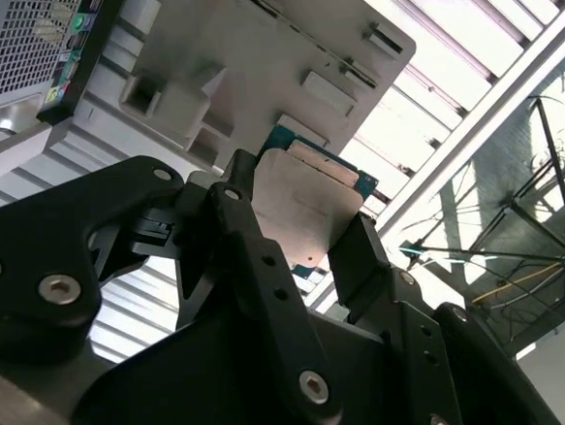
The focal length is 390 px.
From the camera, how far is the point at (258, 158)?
~14cm
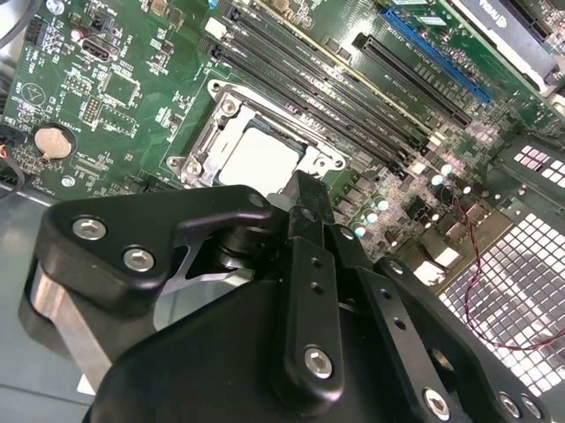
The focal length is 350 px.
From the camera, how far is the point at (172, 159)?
~23cm
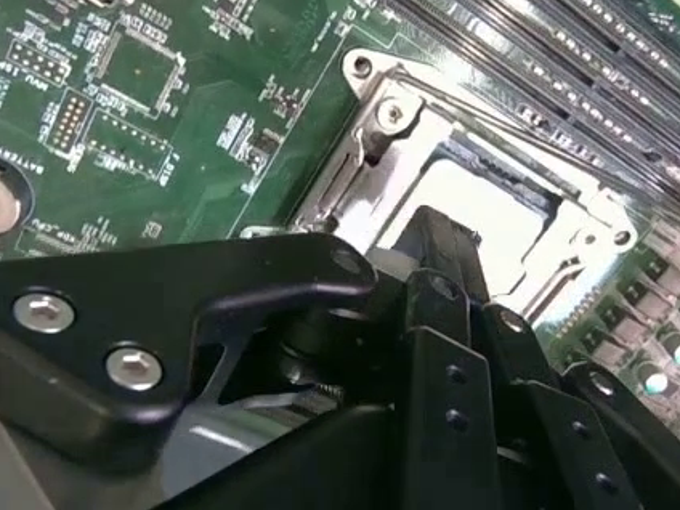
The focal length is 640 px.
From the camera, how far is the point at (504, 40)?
~16cm
